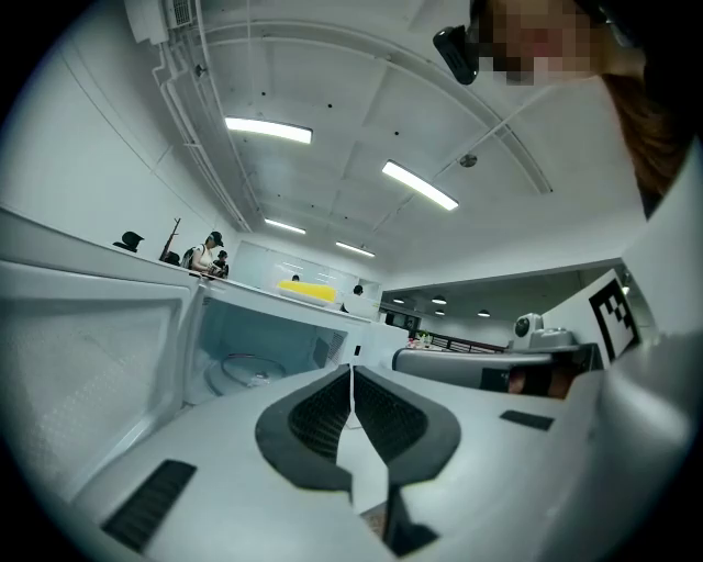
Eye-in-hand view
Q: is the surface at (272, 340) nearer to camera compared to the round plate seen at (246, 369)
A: no
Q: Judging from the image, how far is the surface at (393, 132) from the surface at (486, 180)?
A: 1.75 m
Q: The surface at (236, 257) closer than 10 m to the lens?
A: yes
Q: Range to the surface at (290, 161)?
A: 2.93 m
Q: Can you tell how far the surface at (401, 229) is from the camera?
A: 4.40 m
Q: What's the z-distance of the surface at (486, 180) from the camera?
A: 2.12 m
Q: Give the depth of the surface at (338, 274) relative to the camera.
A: 5.37 m
